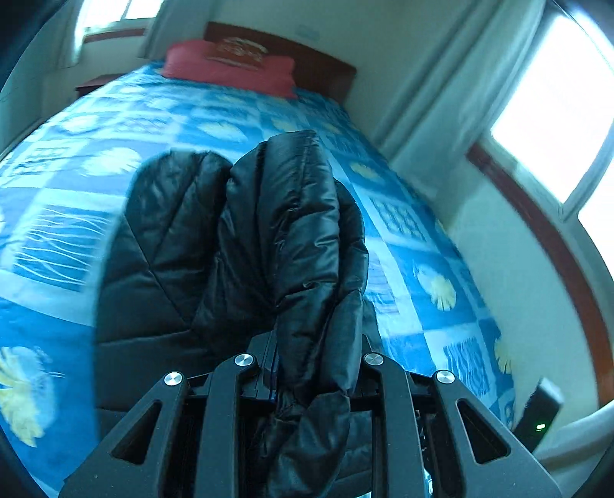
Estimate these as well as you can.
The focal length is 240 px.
What's the distance to the spot at pixel <380, 108> from the camera position? A rough figure will do. Answer: I'd estimate 107 centimeters.
What's the distance to the spot at pixel <327, 124> from the camera position? A rough figure will do. Answer: 101 centimeters, roughly.
Based on this photo, what's the distance between the spot at pixel <421, 272> and the spot at pixel <332, 64>? A rough figure will do. Answer: Somewhere around 162 centimeters.
I need to know which is nearer the camera, the spot at pixel <421, 272> or the spot at pixel <255, 117>. Answer: Going with the spot at pixel <421, 272>.
At what distance from the camera does the spot at pixel <332, 64> appear? A rough figure will do. Answer: Looks like 126 centimeters.
